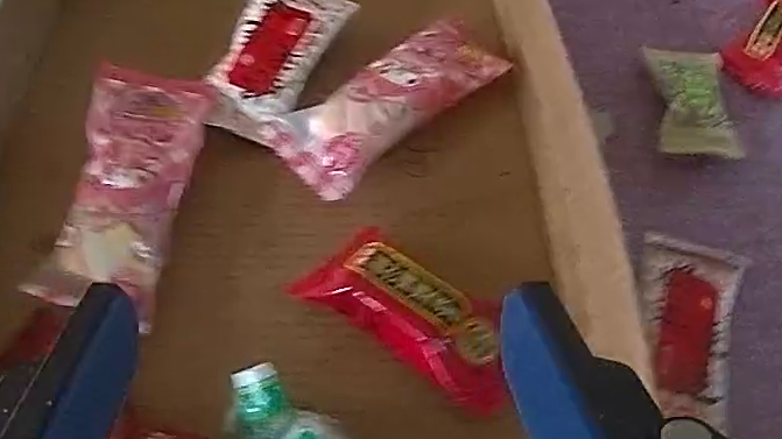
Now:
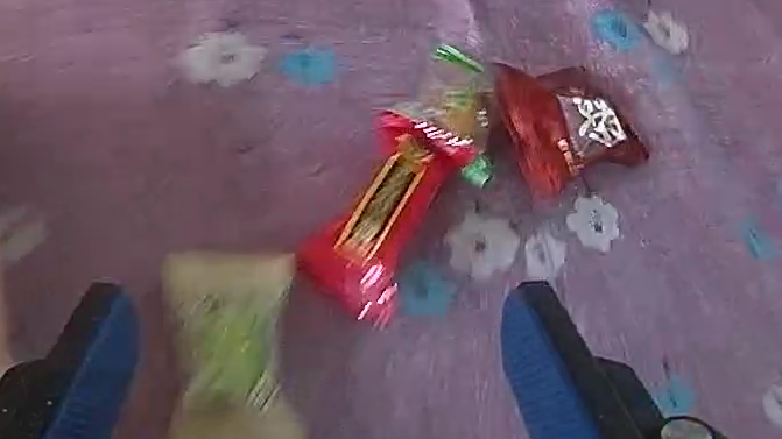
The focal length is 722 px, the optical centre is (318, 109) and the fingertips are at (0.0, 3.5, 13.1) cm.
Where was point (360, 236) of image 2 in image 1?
[760, 42]
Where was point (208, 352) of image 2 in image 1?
[678, 90]
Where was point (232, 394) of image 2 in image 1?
[697, 114]
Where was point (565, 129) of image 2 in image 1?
out of view
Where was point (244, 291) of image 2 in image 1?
[695, 64]
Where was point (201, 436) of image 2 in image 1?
[678, 140]
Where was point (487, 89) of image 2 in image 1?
out of view
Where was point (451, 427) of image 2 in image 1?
out of view
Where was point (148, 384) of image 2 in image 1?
[635, 120]
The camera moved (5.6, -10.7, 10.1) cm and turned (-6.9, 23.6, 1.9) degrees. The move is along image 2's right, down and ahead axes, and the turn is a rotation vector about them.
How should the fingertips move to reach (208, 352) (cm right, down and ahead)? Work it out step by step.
Match in image 1: (678, 90)
Lens distortion: large, but it has little effect on this depth
Corrected for the turn = (678, 90) rotated by (6.9, -23.6, -1.9) degrees = (354, 2)
Disparity in y = 2 - 352 = -350 px
Pixels from centre = 2 - 109 = -107 px
Depth = (focal length * move down - pixels from centre * move ahead) / disparity = (722 * (-10.7) - (-107) * 10.1) / (-350) = (-7725.4 - (-1080.7)) / (-350) = -6644.7 / (-350) = 19.0 cm
Right of the camera ≈ -3.0 cm
Down from the camera ≈ 6.7 cm
From the fingertips = (right, down, depth) - fingertips = (-3.0, 6.7, 19.0) - (0.0, 3.5, 13.1) = (-3.0, 3.2, 5.9) cm
Between the fingers? no
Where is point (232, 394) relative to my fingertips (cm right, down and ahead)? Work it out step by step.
Match in image 1: (697, 114)
Lens distortion: large, but it has little effect on this depth
Corrected for the turn = (697, 114) rotated by (6.9, -23.6, -1.9) degrees = (369, 23)
Disparity in y = 23 - 394 = -371 px
Pixels from centre = 23 - 109 = -86 px
Depth = (focal length * move down - pixels from centre * move ahead) / disparity = (722 * (-10.7) - (-86) * 10.1) / (-371) = (-7725.4 - (-868.6)) / (-371) = -6856.8 / (-371) = 18.5 cm
Right of the camera ≈ -2.3 cm
Down from the camera ≈ 7.8 cm
From the fingertips = (right, down, depth) - fingertips = (-2.3, 7.8, 18.5) - (0.0, 3.5, 13.1) = (-2.3, 4.3, 5.4) cm
Between the fingers? no
